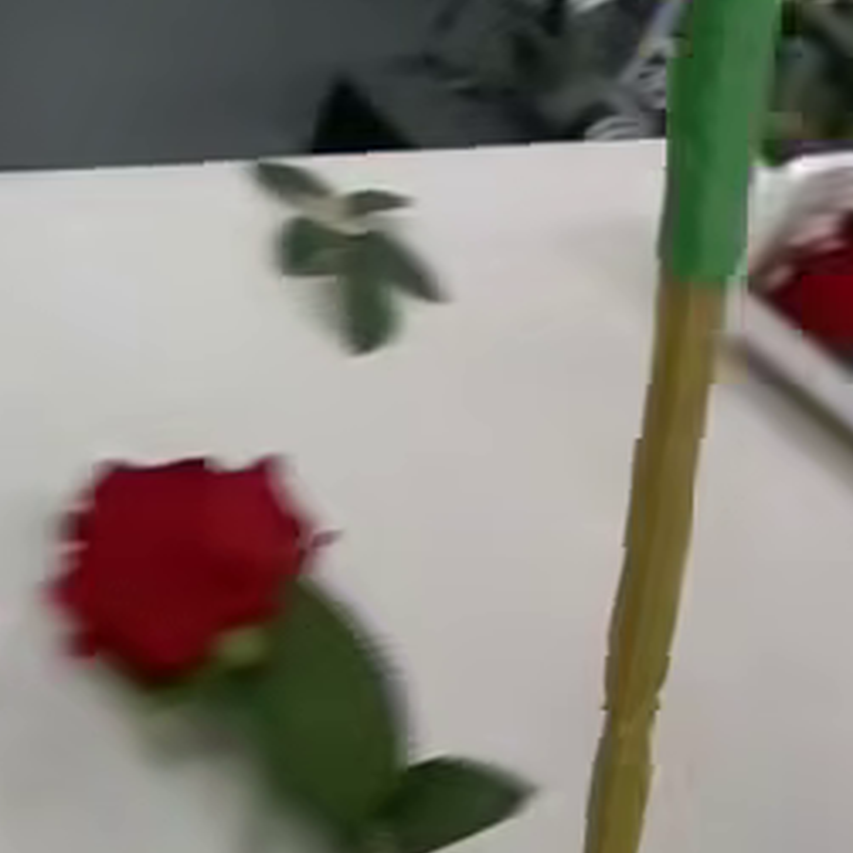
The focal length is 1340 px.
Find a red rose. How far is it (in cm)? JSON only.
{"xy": [158, 576], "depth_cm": 37.2}
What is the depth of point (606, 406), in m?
0.710
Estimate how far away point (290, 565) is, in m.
0.388
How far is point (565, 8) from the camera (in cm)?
224.6
